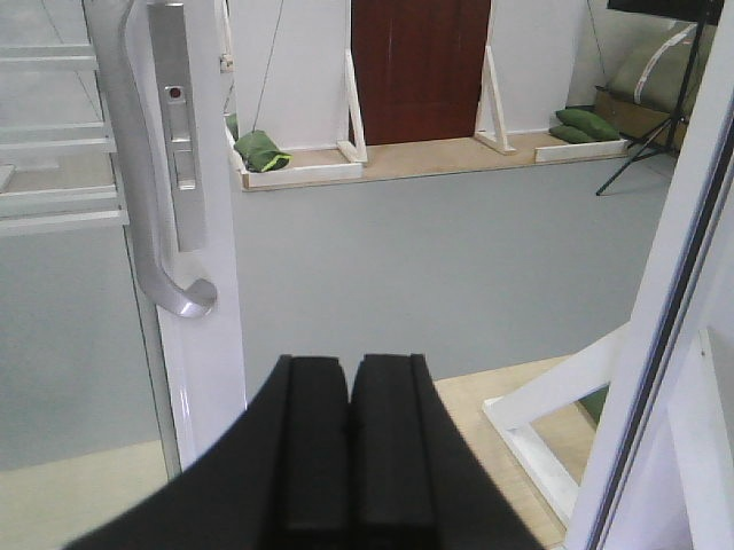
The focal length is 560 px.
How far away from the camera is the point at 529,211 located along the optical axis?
2.65m

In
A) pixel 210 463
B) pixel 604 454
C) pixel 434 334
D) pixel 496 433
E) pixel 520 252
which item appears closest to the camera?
pixel 210 463

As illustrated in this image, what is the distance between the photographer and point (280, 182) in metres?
2.78

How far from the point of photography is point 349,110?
10.460 ft

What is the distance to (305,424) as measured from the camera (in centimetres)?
9.2

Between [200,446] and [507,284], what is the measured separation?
1607mm

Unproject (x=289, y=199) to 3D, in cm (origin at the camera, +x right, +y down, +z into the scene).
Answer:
(-29.6, -24.1, 268.5)

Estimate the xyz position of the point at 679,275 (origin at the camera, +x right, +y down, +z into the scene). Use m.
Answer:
(0.452, 0.035, 0.782)

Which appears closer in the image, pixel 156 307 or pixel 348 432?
pixel 348 432

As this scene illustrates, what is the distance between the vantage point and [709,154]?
0.71 meters

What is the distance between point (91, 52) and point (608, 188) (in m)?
2.96

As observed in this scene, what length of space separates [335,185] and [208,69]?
2417 millimetres

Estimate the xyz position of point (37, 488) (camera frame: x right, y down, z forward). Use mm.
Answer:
(-680, 517, 1231)

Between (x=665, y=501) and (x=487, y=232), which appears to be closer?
(x=665, y=501)

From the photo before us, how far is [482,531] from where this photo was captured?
6.9cm

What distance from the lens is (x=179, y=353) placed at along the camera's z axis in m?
0.57

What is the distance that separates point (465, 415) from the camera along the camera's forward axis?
56.89 inches

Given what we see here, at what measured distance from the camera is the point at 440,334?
1.78 meters

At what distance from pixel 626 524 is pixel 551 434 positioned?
1.203 feet

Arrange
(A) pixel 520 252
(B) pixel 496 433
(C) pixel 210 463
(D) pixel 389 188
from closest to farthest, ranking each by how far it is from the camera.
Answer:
(C) pixel 210 463, (B) pixel 496 433, (A) pixel 520 252, (D) pixel 389 188

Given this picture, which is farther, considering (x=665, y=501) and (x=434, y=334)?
(x=434, y=334)

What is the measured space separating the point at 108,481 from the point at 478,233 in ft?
5.57

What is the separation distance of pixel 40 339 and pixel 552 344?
1.55 m
